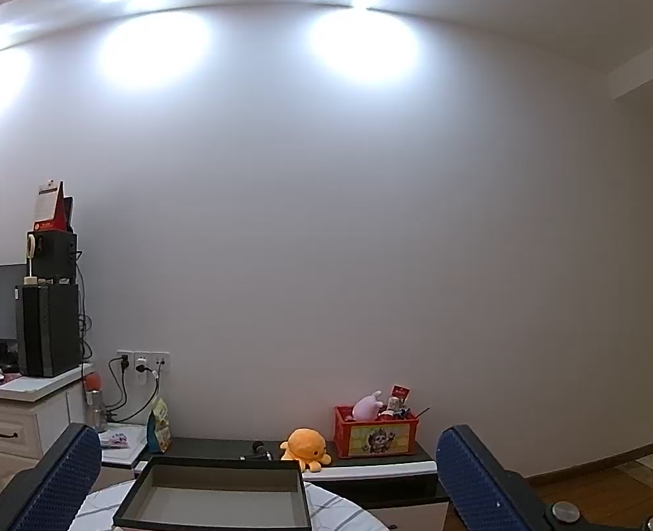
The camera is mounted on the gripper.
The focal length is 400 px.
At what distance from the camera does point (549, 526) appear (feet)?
0.2
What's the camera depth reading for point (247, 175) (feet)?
5.6
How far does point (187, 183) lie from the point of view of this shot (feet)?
5.5
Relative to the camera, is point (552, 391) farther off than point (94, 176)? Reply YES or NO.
YES
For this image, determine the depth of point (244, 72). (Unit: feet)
5.8
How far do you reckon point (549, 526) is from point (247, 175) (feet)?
5.8
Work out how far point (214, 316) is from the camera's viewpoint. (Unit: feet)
5.4
